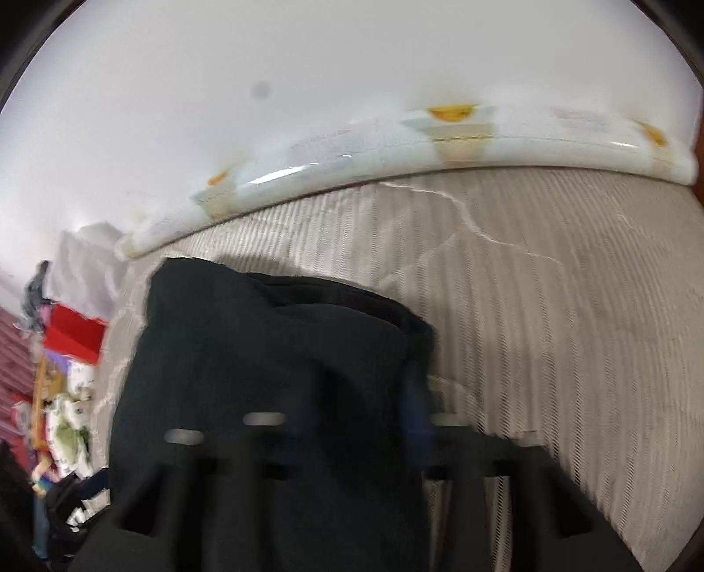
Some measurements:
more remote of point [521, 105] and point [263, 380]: point [521, 105]
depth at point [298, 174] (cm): 25.8
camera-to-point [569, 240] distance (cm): 16.0
